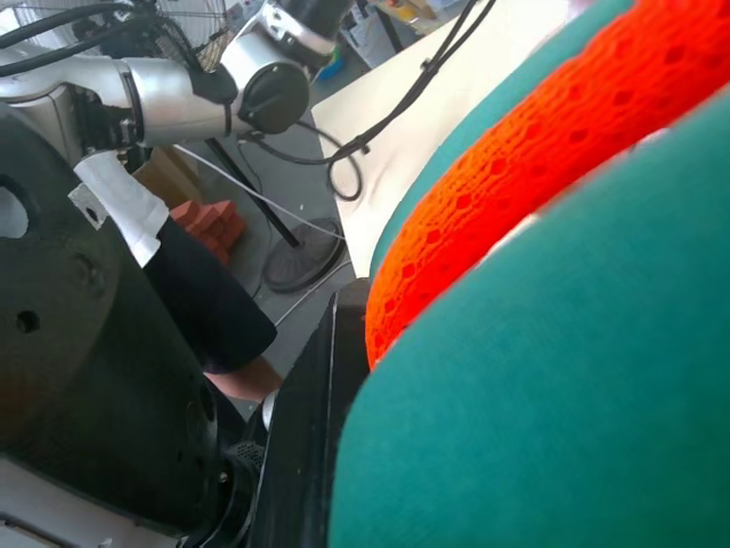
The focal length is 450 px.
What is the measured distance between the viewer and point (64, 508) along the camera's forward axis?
190 mm

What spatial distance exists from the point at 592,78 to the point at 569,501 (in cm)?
5.7

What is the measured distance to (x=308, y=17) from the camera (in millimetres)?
362

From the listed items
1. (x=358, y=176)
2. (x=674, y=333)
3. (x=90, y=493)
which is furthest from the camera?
(x=358, y=176)

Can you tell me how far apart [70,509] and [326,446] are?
0.193 meters

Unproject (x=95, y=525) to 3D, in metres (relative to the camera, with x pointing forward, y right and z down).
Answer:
(0.205, -0.121, 0.116)

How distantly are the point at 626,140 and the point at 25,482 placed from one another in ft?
0.740

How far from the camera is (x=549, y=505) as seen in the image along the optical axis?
52 millimetres

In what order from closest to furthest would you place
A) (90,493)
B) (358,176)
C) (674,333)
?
(674,333), (90,493), (358,176)

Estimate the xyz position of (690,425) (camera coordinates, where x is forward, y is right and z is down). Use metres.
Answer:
(0.049, 0.037, 0.017)

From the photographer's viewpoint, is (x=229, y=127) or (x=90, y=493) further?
(x=229, y=127)

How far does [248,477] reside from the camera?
1.260 ft

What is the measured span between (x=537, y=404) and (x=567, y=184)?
0.114 ft

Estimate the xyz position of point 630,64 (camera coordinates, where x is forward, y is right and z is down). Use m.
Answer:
(0.063, 0.038, -0.029)

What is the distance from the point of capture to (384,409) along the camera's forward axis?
61mm

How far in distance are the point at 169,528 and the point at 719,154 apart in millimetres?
303

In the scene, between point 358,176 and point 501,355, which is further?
point 358,176

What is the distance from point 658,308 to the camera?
5.1 centimetres

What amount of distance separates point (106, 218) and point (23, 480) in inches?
5.43

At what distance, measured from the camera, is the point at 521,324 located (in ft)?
0.184

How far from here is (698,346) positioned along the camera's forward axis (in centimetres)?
5.0

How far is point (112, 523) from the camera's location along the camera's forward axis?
0.214 meters
